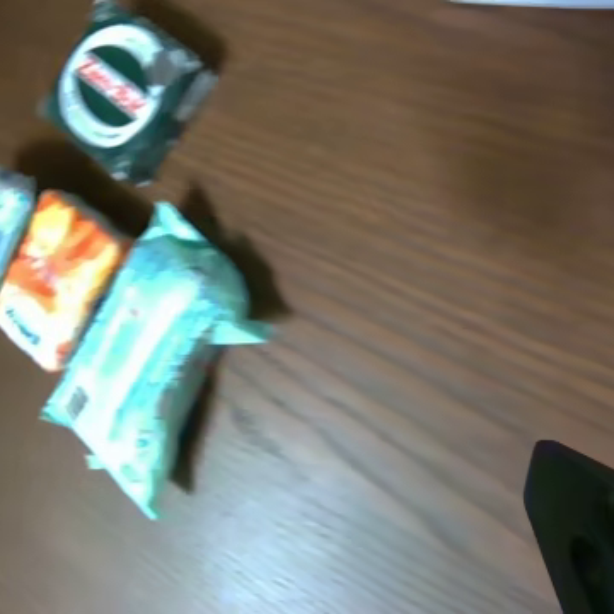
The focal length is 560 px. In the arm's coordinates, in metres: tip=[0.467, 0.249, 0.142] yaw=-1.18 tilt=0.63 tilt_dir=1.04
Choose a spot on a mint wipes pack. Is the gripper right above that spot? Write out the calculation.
Mint wipes pack: at (173, 309)
Spot straight below the gripper: (372, 409)
Error right in the image ≈ -0.075 m
Error up in the image ≈ 0.041 m
Image right, in the arm's axes = (cos(yaw), sin(yaw)) = (cos(-1.18), sin(-1.18)) = (0.381, -0.925)
Image up, in the arm's axes = (-sin(yaw), cos(yaw)) = (0.925, 0.381)
Move = error right × image right + error up × image up = -0.075 × (0.381, -0.925) + 0.041 × (0.925, 0.381) = (0.009, 0.085) m
Goal = tip + move = (0.467, 0.249) + (0.009, 0.085) = (0.476, 0.334) m
Length of the move = √(0.009² + 0.085²) = 0.085 m
Lined up (within 0.02 m)? 0.085 ≥ 0.02, so no
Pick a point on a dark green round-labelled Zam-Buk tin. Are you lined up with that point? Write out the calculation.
Dark green round-labelled Zam-Buk tin: at (135, 82)
Spot straight below the gripper: (372, 409)
Error right in the image ≈ -0.099 m
Error up in the image ≈ 0.143 m
Image right, in the arm's axes = (cos(yaw), sin(yaw)) = (cos(-1.18), sin(-1.18)) = (0.381, -0.925)
Image up, in the arm's axes = (-sin(yaw), cos(yaw)) = (0.925, 0.381)
Move = error right × image right + error up × image up = -0.099 × (0.381, -0.925) + 0.143 × (0.925, 0.381) = (0.095, 0.146) m
Goal = tip + move = (0.467, 0.249) + (0.095, 0.146) = (0.562, 0.395) m
Length of the move = √(0.095² + 0.146²) = 0.174 m
Lined up (within 0.02 m)? 0.174 ≥ 0.02, so no
